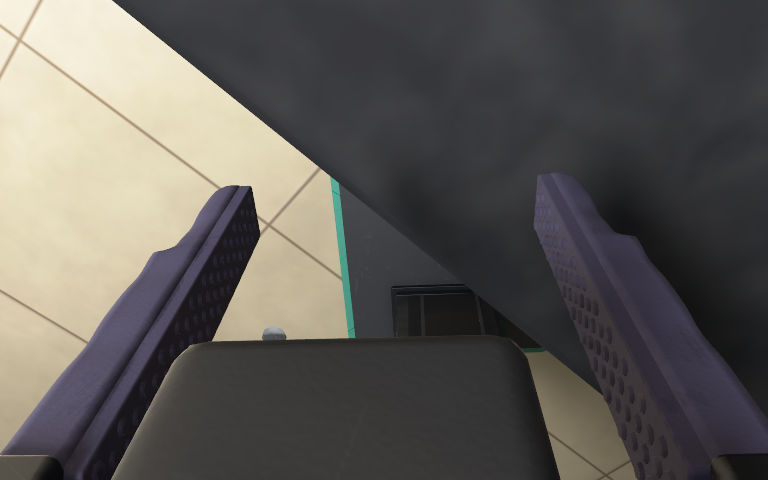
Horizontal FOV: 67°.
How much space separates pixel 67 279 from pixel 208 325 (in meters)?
1.461

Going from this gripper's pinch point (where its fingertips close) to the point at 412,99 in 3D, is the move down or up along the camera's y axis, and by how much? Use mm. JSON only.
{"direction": "up", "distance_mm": 49}

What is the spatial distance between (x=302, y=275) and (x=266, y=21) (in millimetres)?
1155

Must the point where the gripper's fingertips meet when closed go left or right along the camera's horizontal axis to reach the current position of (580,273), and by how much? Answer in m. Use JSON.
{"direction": "right", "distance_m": 0.039}

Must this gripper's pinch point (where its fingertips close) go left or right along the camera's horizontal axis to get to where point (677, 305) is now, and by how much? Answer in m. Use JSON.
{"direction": "right", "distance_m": 0.050}

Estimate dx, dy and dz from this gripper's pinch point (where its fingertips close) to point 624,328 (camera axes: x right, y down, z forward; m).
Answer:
(0.039, 0.025, -0.068)

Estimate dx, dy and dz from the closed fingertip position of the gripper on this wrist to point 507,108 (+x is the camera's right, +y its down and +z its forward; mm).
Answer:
(49, -45, 75)

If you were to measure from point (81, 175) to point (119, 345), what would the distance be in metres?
1.316

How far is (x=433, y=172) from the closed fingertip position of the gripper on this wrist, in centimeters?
9.4

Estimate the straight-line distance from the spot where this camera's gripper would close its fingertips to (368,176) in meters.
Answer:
0.095

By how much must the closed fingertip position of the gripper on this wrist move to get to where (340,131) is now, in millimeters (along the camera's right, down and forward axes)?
(-22, -37, 82)

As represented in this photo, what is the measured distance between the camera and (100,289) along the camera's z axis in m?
1.405

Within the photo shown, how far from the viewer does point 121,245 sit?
134.1 centimetres

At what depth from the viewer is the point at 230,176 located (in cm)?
124.5

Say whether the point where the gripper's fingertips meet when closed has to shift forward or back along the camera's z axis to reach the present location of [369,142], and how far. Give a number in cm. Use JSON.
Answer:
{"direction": "forward", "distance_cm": 8.4}

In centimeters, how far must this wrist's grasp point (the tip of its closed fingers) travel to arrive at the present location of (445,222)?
10.5

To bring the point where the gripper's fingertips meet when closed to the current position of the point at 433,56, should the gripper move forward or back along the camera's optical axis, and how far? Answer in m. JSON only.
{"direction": "forward", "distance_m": 0.065}

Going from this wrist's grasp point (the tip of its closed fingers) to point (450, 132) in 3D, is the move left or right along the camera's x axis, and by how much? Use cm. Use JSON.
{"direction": "right", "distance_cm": 2.6}

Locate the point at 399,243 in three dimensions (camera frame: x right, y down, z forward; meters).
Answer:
(0.028, 0.006, 1.032)

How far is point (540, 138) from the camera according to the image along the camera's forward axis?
24.9 cm
